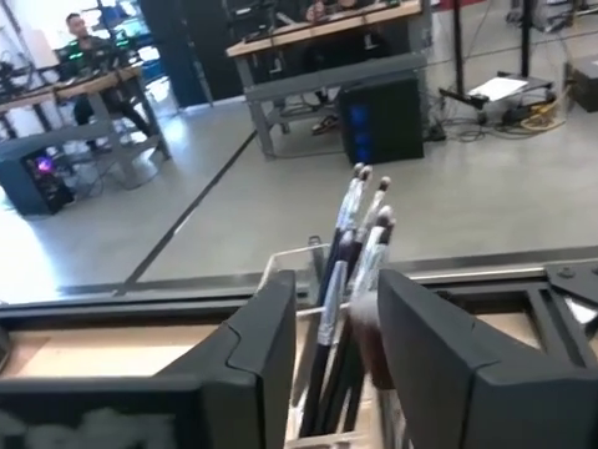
Give the depth of the point at (334,273) relative to the camera.
A. 0.06 meters B. 0.20 meters C. 0.13 meters D. 0.09 meters
Answer: B.
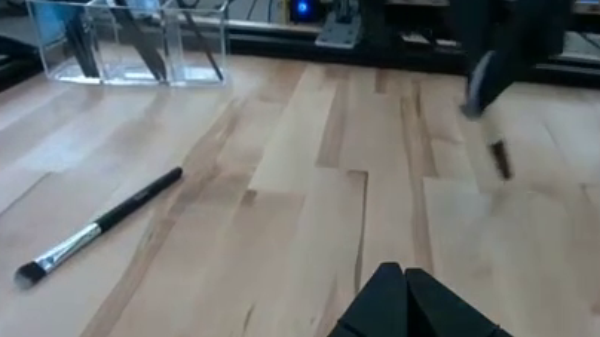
Give the depth of the point at (533,128) relative to the camera.
A. 0.10 meters B. 0.22 meters C. 0.46 meters
Answer: C.
